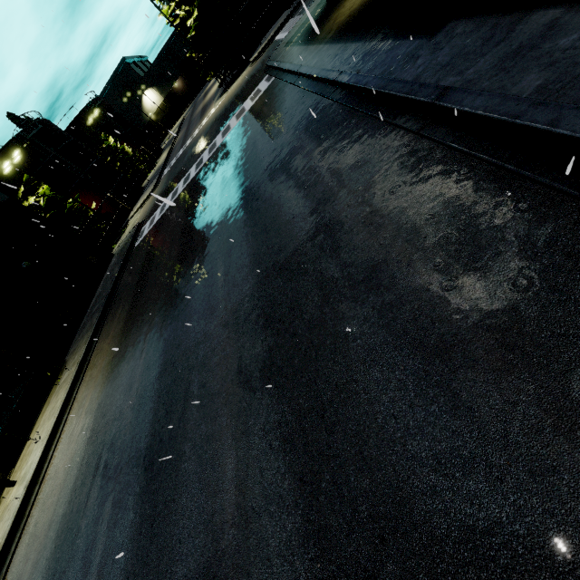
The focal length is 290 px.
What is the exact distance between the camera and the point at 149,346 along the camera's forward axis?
9031 millimetres

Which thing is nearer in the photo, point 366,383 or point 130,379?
point 366,383

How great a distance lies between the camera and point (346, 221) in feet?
17.3

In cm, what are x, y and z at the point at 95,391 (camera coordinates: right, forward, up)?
(-703, 1049, -369)

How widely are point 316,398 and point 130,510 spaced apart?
15.1 feet

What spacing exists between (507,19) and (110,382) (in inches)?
520

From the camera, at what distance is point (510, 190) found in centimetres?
340

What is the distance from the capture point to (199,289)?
8.48 meters

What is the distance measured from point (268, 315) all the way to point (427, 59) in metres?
5.81

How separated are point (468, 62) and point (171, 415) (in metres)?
8.42

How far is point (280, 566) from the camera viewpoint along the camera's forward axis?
3.09 metres

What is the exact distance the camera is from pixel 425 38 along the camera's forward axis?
606 cm

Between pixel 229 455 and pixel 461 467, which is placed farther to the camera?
pixel 229 455

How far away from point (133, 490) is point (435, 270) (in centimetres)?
675

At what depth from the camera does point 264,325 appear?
5.43 metres

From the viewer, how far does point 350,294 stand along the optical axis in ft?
14.2

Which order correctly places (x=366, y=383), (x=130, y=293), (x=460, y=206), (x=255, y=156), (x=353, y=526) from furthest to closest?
(x=130, y=293)
(x=255, y=156)
(x=460, y=206)
(x=366, y=383)
(x=353, y=526)

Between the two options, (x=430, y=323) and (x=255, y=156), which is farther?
(x=255, y=156)

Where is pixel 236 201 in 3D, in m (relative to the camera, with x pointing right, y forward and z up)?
(-1.85, 10.14, 3.09)

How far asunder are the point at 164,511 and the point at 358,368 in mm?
4124

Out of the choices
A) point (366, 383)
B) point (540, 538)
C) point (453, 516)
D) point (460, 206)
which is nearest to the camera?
point (540, 538)

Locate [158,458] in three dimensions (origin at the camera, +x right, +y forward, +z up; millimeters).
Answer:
(-2579, 5672, -3288)

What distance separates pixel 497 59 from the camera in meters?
4.26
